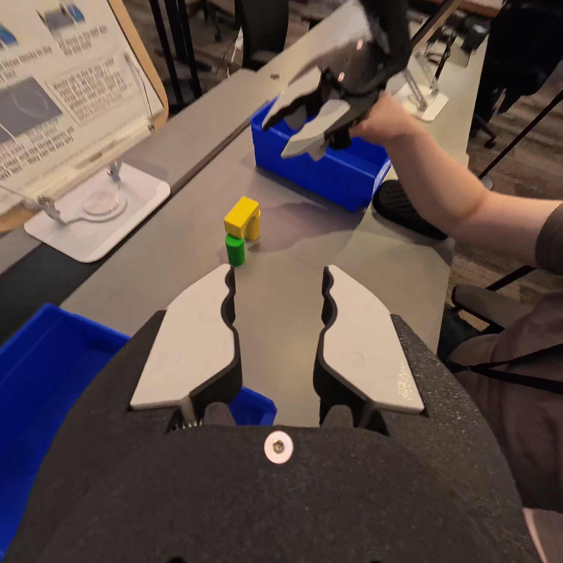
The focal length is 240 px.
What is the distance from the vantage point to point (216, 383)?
0.067 m

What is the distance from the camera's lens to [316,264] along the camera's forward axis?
1.506 feet

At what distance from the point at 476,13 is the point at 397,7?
1852 mm

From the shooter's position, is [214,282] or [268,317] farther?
[268,317]

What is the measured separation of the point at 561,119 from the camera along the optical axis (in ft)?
7.702

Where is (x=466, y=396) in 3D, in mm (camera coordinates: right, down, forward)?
(51, 31, 64)

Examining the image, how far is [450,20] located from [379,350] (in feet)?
6.270

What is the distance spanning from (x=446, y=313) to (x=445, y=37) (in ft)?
4.600

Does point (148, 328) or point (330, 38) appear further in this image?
point (330, 38)

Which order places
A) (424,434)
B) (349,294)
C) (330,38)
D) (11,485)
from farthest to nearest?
(330,38) > (11,485) > (349,294) > (424,434)

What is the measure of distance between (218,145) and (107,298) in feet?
1.450

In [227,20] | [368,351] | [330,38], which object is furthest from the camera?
[227,20]

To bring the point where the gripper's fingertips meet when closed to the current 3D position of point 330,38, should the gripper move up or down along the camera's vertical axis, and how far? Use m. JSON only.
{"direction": "up", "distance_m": 1.066}

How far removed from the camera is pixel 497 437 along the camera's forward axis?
0.357 metres

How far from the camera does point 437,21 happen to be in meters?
0.652

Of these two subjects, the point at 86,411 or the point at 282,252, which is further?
the point at 282,252

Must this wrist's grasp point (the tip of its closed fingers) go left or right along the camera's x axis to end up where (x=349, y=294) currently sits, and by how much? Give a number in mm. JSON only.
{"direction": "right", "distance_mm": 31}

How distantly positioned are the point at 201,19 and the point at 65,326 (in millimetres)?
3734

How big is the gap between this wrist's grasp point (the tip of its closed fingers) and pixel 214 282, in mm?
47

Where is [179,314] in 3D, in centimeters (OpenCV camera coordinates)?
(-3.8, 1.3, 8.9)

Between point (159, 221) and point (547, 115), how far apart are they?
3782 mm

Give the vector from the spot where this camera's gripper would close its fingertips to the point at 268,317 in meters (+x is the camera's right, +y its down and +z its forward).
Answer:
(-0.021, 0.068, 0.255)

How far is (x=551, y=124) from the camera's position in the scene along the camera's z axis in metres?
2.283

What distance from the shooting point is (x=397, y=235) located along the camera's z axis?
1.689ft

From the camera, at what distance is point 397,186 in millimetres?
572

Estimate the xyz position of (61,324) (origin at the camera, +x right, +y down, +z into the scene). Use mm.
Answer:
(-271, 53, 291)

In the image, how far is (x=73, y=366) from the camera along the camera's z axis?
12.99 inches
